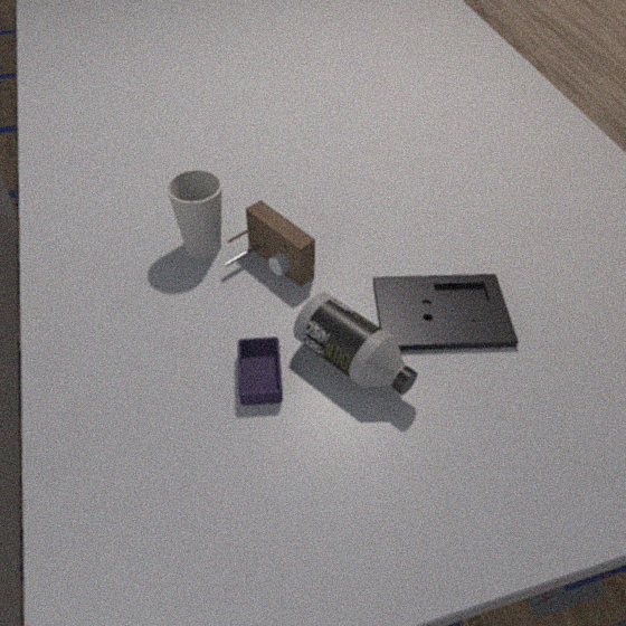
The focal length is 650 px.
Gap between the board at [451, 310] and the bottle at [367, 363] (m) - 0.01 metres
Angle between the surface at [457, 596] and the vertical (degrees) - 90°
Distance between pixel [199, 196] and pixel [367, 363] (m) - 0.34 metres
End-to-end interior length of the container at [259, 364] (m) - 0.07 metres
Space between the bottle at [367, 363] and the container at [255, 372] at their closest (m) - 0.02 metres
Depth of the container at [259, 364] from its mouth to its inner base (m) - 0.02 metres
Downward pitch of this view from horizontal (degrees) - 48°
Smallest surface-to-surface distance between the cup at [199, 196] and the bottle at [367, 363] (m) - 0.18 metres
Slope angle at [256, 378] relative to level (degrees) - 0°
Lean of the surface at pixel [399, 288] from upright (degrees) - 90°
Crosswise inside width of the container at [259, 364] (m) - 0.04 metres
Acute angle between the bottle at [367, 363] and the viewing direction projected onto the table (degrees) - 49°
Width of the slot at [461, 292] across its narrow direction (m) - 0.03 metres
